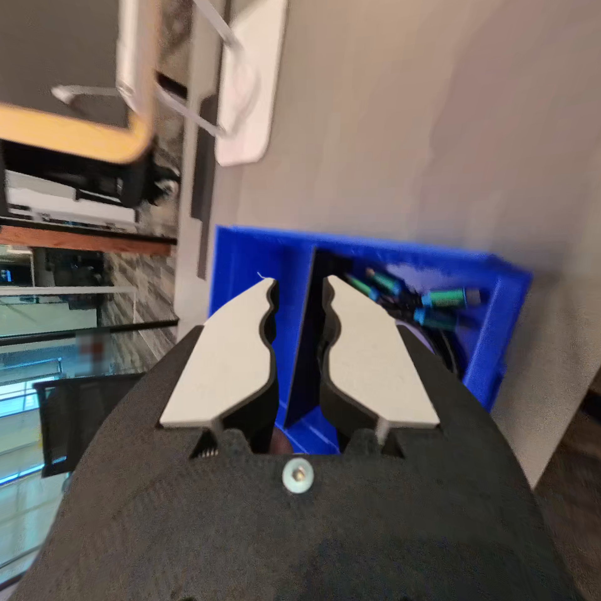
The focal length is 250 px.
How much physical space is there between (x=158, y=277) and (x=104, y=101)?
9.964 ft

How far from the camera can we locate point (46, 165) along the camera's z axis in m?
1.55

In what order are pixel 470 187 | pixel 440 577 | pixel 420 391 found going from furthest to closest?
1. pixel 470 187
2. pixel 420 391
3. pixel 440 577

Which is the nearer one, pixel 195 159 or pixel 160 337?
pixel 195 159

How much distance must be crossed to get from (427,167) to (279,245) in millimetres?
203

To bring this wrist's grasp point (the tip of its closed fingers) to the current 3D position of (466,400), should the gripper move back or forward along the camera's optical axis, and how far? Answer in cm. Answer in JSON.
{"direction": "back", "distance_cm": 7.6}

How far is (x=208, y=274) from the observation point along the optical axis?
555 mm

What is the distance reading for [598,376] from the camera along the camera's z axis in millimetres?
204

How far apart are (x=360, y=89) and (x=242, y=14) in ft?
1.10

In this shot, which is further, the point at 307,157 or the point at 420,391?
the point at 307,157

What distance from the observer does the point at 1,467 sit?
4.23m

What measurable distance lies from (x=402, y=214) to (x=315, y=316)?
0.433 feet

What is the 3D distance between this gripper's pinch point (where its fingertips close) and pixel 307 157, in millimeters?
263

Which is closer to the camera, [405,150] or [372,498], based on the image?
[372,498]

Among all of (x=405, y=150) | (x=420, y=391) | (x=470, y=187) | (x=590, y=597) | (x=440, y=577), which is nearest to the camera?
(x=440, y=577)

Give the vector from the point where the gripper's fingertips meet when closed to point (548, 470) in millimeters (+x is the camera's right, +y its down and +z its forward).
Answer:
(687, 482, 555)

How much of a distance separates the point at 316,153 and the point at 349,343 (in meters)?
0.31

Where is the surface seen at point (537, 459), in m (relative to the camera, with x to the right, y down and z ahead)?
(0.174, 0.117, 0.185)

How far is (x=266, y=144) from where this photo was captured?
390 mm

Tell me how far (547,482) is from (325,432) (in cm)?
86.8

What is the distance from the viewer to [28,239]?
1.95 metres

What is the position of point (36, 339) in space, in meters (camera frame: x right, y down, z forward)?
(-1.408, 0.206, 1.344)

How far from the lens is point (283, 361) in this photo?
0.39 meters

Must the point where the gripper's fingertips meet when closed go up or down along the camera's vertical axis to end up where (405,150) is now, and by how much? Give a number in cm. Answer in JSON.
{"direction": "up", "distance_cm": 13.5}

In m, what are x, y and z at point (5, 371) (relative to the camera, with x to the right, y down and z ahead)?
(-5.437, 1.314, 4.652)

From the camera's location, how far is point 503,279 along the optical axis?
154mm

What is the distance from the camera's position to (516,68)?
0.18 meters
